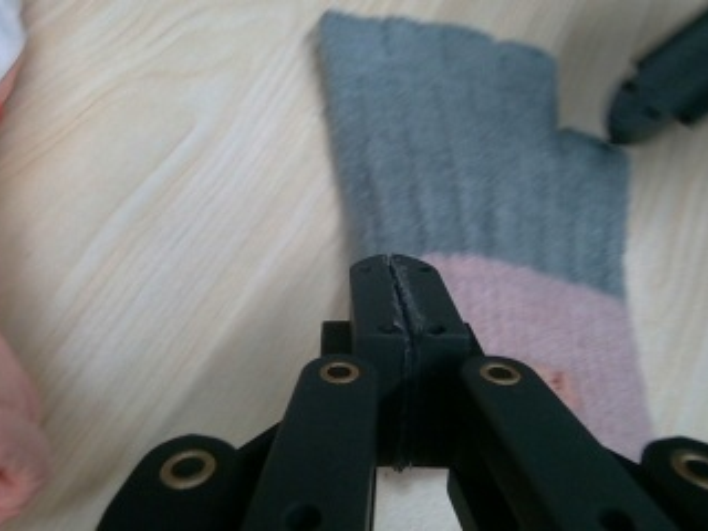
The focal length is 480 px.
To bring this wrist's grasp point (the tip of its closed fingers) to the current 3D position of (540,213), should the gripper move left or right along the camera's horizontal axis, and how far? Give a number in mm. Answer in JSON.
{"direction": "right", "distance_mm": 55}

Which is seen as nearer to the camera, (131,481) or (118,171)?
(131,481)

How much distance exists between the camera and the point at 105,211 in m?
0.137

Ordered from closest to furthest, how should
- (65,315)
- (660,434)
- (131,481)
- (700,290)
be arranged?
(131,481) → (65,315) → (660,434) → (700,290)

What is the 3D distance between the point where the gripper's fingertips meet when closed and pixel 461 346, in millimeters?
36

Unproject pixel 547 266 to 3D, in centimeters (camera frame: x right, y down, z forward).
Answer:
(6.3, 0.0, 15.8)

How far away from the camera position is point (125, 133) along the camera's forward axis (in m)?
0.147

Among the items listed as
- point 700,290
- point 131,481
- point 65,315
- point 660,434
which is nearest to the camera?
point 131,481

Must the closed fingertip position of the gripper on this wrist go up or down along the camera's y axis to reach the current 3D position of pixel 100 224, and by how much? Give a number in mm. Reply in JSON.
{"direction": "up", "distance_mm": 19}

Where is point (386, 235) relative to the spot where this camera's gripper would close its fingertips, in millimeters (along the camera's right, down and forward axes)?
(2, -17, 33)

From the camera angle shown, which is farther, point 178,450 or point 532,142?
point 532,142

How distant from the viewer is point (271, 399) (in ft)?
0.418

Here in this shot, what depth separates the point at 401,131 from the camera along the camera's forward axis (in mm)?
165

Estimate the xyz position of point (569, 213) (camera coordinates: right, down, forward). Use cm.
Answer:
(7.5, -1.8, 16.7)

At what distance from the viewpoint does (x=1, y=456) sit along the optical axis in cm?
8.1

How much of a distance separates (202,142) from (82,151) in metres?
0.035

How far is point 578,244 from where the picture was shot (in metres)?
0.164

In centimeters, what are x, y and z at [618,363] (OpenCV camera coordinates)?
(8.3, 3.1, 15.1)

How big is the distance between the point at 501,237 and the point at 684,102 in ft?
0.213

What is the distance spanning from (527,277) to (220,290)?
0.096 metres

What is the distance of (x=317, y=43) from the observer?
17.6 cm

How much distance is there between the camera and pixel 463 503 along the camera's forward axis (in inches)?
2.79

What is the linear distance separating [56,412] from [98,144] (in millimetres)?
78

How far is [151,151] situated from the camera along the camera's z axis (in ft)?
0.482

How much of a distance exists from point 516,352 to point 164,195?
0.374 ft

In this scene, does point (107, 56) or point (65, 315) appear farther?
point (107, 56)
